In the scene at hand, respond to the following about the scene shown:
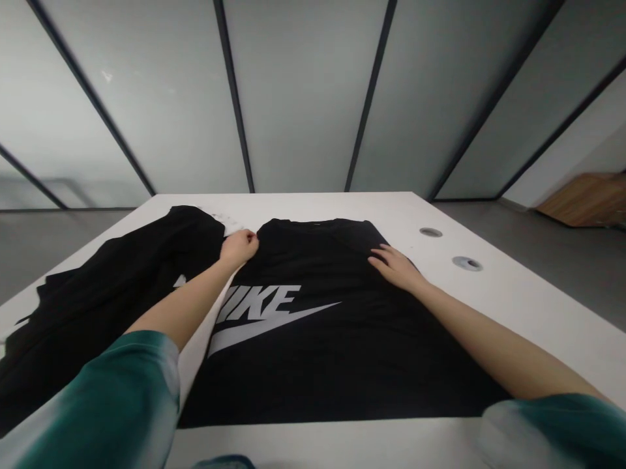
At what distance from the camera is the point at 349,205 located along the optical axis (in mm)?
863

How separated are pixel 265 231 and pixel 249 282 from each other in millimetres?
232

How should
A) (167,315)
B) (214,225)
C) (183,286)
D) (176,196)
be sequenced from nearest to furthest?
(167,315), (183,286), (214,225), (176,196)

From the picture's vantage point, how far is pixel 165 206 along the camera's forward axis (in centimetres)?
75.2

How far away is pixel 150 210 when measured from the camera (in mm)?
734

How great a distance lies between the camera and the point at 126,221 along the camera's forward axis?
0.679 meters

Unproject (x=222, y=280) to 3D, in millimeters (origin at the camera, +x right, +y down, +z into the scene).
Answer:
(-166, 111, 357)

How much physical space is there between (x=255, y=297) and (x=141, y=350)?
0.725 ft

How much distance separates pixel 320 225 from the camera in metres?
0.696

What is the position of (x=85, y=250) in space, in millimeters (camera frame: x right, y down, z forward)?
(-668, 61, 538)

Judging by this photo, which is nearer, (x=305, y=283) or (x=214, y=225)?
(x=305, y=283)

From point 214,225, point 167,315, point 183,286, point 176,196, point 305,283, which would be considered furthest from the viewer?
point 176,196

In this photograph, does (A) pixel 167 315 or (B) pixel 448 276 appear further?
(B) pixel 448 276

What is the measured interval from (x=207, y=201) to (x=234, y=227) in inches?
11.72

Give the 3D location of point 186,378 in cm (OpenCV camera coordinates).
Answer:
(-18.6, 28.2, 28.0)

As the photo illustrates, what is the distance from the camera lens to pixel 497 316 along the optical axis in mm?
423

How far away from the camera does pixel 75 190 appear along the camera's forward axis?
210.6 cm

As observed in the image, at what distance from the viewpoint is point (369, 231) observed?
666mm

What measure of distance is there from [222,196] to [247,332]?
0.751 metres

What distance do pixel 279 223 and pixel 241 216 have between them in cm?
16.1

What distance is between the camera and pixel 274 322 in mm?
366

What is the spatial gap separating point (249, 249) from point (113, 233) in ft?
1.748

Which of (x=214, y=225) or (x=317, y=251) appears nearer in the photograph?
(x=317, y=251)
